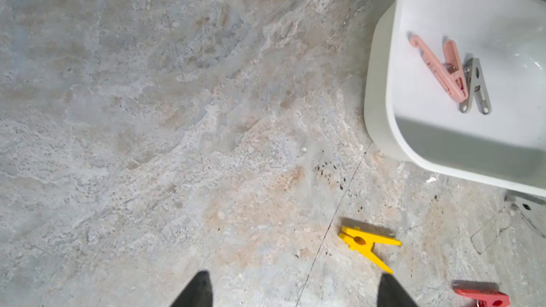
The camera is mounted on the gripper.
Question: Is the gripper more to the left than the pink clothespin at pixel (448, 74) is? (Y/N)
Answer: Y.

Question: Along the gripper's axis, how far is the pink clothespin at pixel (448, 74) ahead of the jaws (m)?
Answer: 0.230

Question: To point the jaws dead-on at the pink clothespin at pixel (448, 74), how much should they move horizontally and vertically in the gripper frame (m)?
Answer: right by 0.156, then down by 0.024

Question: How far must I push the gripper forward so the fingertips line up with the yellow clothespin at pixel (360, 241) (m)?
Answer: 0.133

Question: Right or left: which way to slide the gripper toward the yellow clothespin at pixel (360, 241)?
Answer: right

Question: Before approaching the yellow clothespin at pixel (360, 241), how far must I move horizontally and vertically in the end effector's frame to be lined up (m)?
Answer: right by 0.058, then down by 0.135

